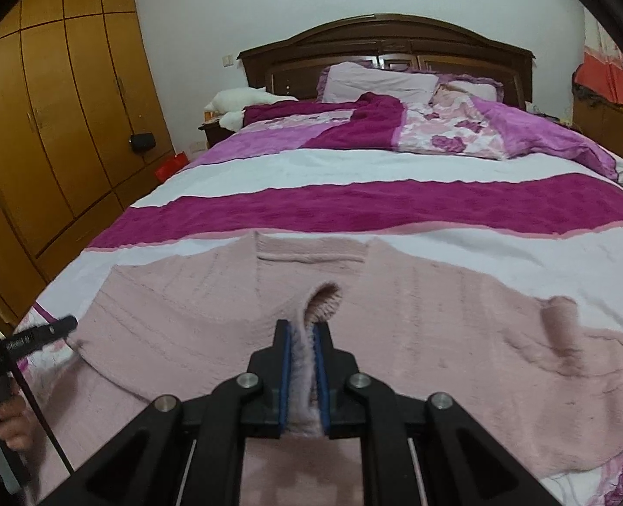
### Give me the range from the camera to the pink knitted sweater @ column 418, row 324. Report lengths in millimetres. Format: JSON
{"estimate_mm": 209}

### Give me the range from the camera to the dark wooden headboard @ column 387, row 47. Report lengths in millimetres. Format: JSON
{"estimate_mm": 1245}

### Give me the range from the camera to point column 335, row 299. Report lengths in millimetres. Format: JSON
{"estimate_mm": 147}

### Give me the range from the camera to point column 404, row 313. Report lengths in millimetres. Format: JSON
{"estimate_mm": 220}

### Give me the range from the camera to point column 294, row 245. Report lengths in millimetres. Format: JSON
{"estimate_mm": 315}

